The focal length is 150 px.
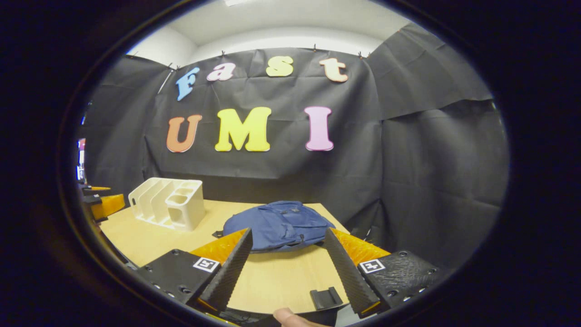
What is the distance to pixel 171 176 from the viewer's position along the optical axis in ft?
2.671

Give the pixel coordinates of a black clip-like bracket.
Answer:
(326, 298)

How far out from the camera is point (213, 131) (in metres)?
0.823

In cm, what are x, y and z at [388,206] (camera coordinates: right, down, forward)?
(59.3, 19.8, 72.2)

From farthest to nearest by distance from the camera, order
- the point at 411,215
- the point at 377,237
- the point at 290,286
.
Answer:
1. the point at 377,237
2. the point at 411,215
3. the point at 290,286

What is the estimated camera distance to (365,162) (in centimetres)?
79.4

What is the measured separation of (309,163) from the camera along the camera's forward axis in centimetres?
84.9

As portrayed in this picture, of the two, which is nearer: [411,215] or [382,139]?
[411,215]

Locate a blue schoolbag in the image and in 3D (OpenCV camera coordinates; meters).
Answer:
(279, 225), at (-0.024, 0.167, 0.435)

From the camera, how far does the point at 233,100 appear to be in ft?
2.619

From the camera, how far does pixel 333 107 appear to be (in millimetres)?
777

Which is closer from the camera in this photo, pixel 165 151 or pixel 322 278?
pixel 322 278

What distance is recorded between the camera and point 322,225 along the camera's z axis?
464mm

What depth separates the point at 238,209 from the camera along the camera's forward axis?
0.798 m

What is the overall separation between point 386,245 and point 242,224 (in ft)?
2.865

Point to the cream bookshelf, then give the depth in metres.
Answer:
(168, 202), 0.409 metres

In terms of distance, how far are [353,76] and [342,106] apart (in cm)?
31.1

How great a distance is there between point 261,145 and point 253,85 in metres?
0.488

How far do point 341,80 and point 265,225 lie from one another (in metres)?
1.048

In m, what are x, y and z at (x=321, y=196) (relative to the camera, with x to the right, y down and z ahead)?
(0.207, 0.135, 0.909)
